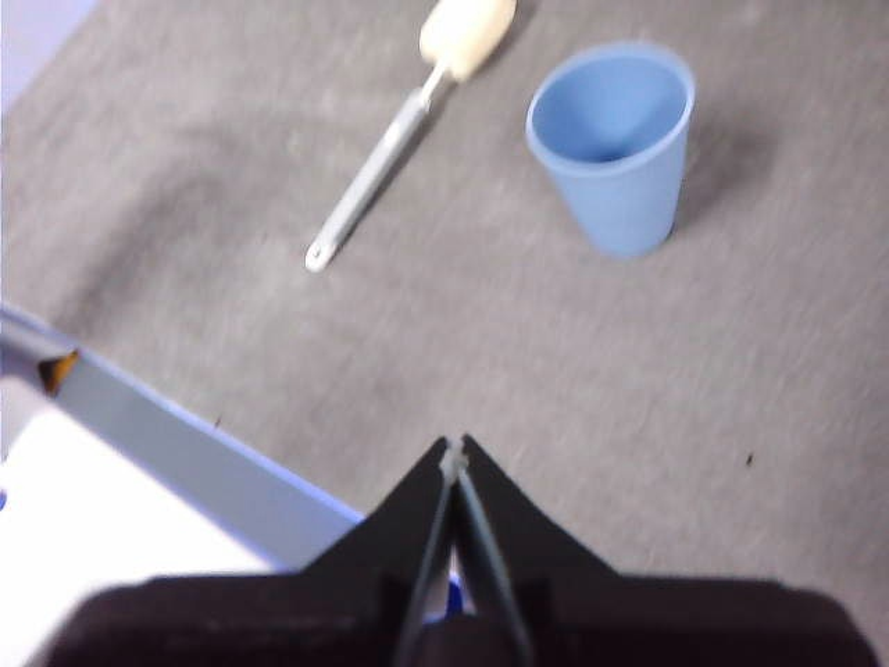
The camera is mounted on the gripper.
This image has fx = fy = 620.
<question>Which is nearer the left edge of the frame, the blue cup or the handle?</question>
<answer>the handle</answer>
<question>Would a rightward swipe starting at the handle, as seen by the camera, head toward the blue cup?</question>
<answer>yes</answer>
